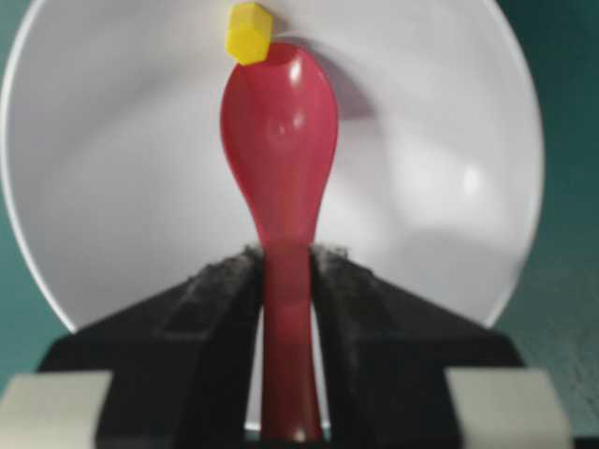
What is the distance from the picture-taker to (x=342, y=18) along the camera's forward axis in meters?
0.19

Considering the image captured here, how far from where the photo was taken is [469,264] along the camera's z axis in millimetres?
180

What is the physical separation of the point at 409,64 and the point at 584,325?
120 mm

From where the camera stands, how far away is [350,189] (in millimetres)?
215

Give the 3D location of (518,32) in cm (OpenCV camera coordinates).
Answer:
(7.6, -6.8, 20.7)

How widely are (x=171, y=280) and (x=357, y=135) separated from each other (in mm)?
81

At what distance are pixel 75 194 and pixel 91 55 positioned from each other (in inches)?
1.67

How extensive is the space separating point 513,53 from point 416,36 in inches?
1.45

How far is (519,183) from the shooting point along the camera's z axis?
0.16 metres

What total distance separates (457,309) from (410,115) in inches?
2.51

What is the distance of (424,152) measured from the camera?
198 millimetres

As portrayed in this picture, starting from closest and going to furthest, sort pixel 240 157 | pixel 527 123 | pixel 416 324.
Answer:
pixel 416 324 → pixel 527 123 → pixel 240 157

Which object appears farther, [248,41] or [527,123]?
[248,41]

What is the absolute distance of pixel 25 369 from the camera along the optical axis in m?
0.27

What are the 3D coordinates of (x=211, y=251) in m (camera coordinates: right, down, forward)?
(-0.030, 0.006, 0.217)

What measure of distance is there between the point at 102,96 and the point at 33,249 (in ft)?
0.17

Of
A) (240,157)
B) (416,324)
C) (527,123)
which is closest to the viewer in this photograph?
(416,324)

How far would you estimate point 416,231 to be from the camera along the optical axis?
0.20 m

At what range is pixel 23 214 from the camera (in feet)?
0.58

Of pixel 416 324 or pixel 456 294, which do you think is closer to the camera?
pixel 416 324

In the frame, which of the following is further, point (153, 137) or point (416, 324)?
point (153, 137)

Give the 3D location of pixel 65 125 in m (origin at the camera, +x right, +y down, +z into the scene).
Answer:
(-0.070, -0.033, 0.185)

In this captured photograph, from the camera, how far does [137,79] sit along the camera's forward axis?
19.6 centimetres
